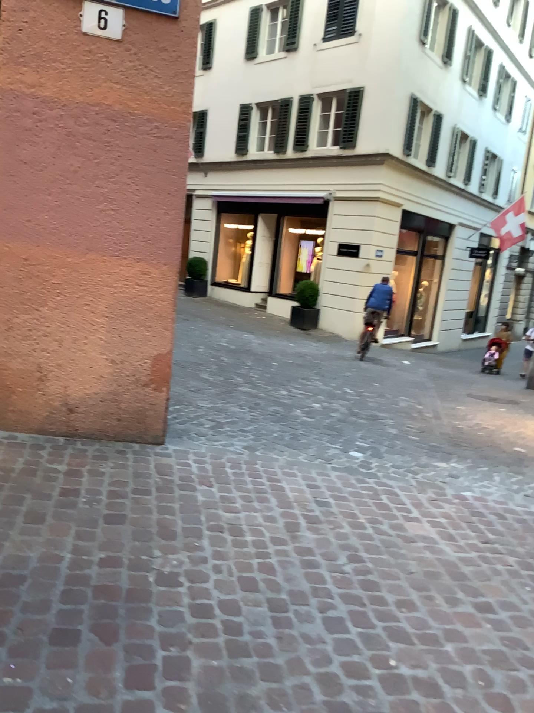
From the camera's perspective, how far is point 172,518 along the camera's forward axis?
2613 mm

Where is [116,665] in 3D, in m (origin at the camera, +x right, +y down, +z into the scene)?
(-0.43, 0.91, 1.70)

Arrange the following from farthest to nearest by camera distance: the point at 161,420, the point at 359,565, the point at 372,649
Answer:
the point at 161,420
the point at 359,565
the point at 372,649

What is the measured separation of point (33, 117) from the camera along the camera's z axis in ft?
9.92

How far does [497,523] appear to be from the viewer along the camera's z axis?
315 cm

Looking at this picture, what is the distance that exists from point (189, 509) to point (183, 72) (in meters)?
2.25

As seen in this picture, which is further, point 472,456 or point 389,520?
point 472,456

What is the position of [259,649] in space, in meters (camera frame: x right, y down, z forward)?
(-0.02, 0.95, 1.88)

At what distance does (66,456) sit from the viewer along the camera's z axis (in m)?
3.07

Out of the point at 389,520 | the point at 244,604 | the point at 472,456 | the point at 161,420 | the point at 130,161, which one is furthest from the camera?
the point at 472,456

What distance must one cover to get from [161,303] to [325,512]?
4.80ft

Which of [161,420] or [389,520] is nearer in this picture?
[389,520]

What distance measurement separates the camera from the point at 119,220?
325cm

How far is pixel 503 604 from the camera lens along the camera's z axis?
2371 millimetres

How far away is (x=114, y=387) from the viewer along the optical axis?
3.40 m

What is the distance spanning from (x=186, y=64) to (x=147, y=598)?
8.58ft

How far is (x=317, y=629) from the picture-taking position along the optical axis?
2.02 meters

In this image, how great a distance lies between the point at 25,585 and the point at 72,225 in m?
1.89

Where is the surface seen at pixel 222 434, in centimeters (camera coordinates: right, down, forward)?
(-29, 57, 395)

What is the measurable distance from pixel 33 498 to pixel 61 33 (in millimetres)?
2273

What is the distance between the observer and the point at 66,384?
332cm

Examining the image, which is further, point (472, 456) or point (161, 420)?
point (472, 456)

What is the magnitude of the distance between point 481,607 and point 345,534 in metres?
0.66
